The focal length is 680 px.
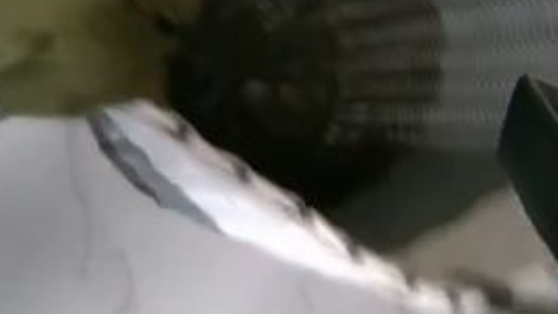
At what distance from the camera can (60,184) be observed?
68.2 centimetres

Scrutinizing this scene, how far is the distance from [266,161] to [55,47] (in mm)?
528

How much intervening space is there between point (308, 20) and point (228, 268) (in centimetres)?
29.7

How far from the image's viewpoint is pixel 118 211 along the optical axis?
71.4 centimetres

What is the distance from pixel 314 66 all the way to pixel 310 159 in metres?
0.107

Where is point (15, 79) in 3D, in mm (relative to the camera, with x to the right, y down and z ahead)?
(-106, -31, 262)

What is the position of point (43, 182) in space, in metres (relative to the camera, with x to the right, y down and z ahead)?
(-0.241, 0.025, 0.674)

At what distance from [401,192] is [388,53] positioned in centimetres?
18.8

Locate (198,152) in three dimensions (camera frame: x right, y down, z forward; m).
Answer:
(-0.035, -0.002, 0.289)

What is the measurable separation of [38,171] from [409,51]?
1.348ft

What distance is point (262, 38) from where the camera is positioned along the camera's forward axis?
76.5 cm

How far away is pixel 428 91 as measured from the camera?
735mm

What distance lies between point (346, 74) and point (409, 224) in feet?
0.888

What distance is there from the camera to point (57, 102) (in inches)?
10.49

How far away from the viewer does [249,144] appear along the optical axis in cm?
76.8

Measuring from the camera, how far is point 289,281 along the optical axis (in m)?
0.820

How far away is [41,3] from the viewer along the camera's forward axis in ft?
0.792

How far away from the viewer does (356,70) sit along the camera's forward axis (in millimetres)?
781
